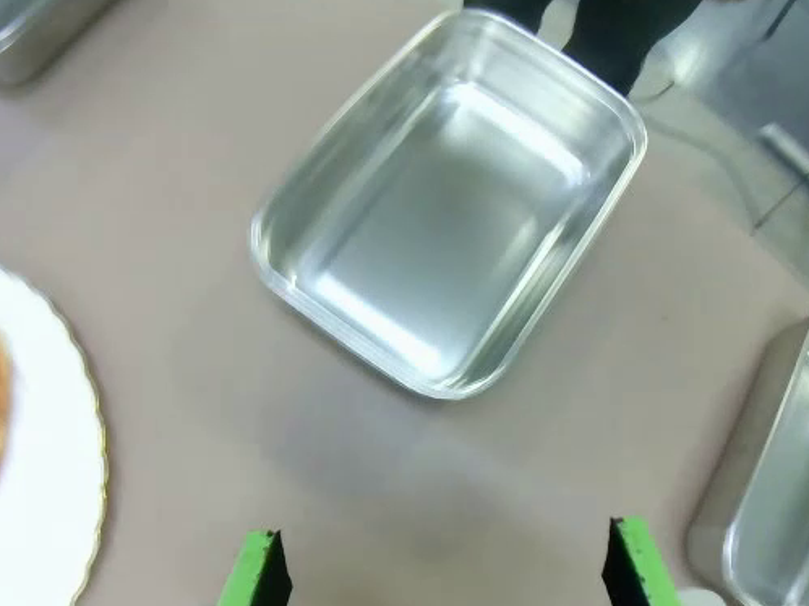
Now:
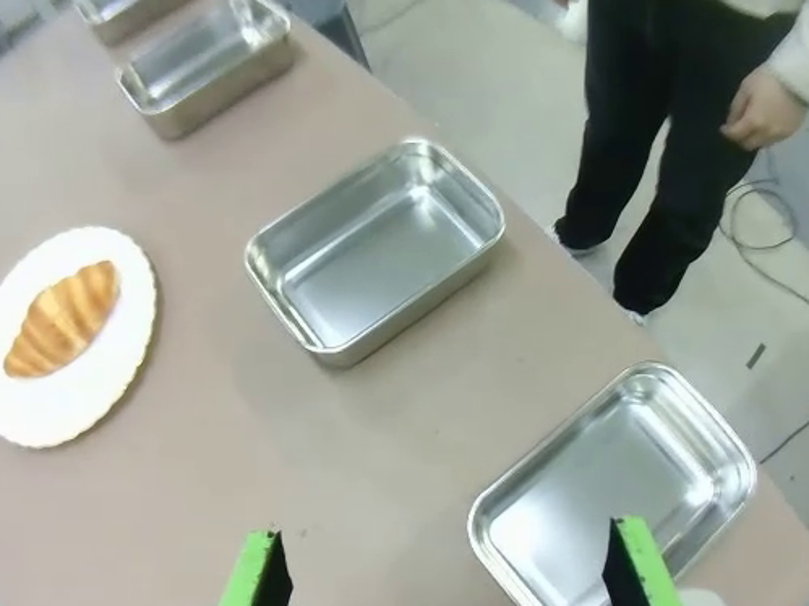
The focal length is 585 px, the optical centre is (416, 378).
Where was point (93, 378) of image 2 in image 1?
[29, 526]
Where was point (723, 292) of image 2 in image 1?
hidden
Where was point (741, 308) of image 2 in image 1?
hidden
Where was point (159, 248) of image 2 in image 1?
[49, 269]
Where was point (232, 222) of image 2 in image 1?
[165, 193]
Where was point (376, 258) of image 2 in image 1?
[431, 204]
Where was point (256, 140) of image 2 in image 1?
[159, 57]
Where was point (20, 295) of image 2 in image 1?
out of view
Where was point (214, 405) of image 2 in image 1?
[258, 510]
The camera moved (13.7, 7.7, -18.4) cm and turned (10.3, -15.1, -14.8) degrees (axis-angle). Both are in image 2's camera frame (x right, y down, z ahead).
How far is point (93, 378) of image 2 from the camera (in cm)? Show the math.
In image 1: (29, 526)
Lens distortion: too large to triangulate
Depth ≈ 45.8 cm
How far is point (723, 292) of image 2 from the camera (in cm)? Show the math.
In image 1: hidden, so can't triangulate
Depth ≈ 141.3 cm
